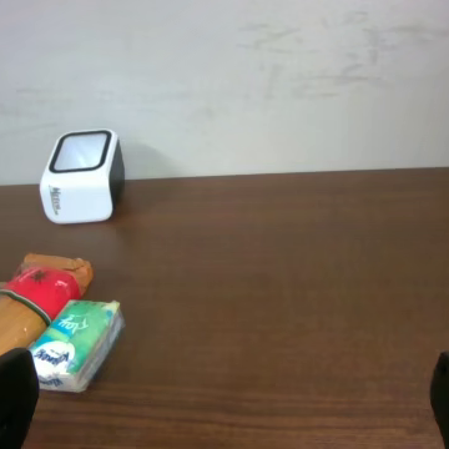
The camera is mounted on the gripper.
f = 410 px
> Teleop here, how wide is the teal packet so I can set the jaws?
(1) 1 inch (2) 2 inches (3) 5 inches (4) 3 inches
4
